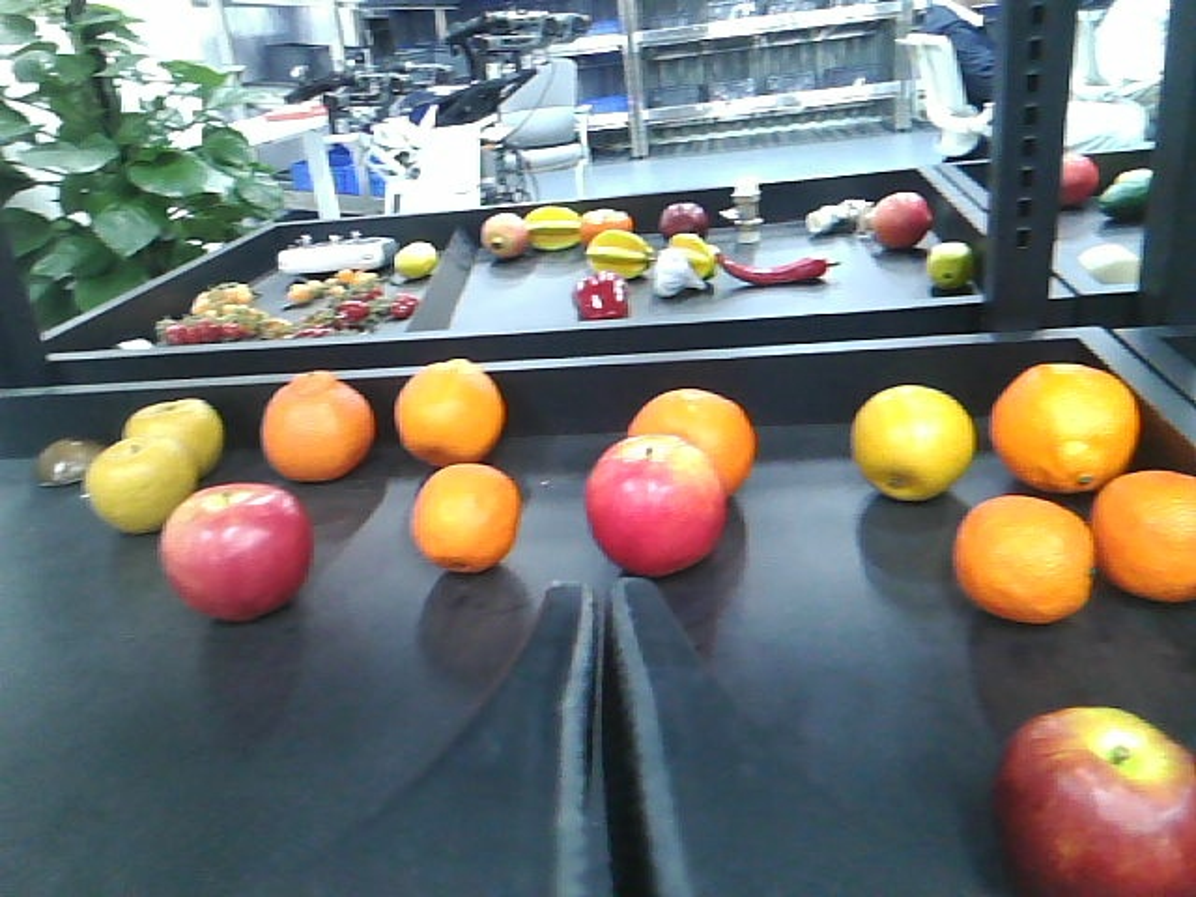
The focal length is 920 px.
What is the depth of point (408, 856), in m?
0.061
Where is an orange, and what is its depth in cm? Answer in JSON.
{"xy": [1023, 550], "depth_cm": 51.6}
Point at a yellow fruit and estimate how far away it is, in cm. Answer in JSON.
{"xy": [911, 430], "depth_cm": 65.2}
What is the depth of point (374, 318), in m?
1.276
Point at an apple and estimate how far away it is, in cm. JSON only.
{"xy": [238, 542], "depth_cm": 60.0}
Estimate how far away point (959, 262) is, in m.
1.124
